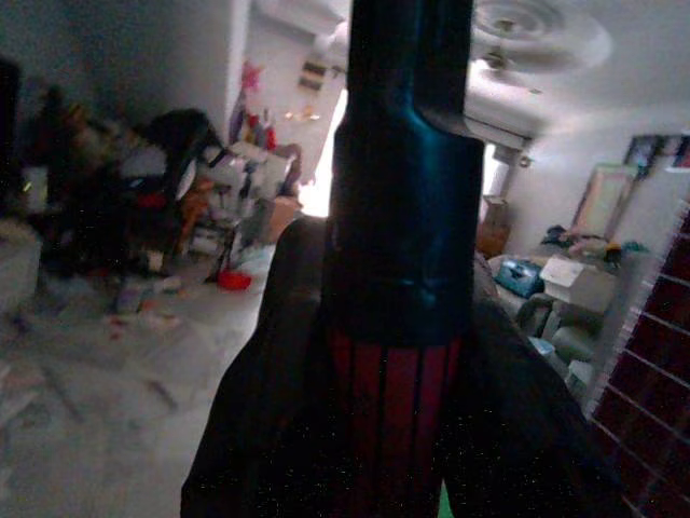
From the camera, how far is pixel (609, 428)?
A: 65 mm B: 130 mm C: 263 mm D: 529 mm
D: 529 mm
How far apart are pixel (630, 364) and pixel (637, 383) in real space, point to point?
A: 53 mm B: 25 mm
B: 25 mm
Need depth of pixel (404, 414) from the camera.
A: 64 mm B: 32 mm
A: 64 mm
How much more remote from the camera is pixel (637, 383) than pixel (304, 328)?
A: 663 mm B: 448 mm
B: 448 mm
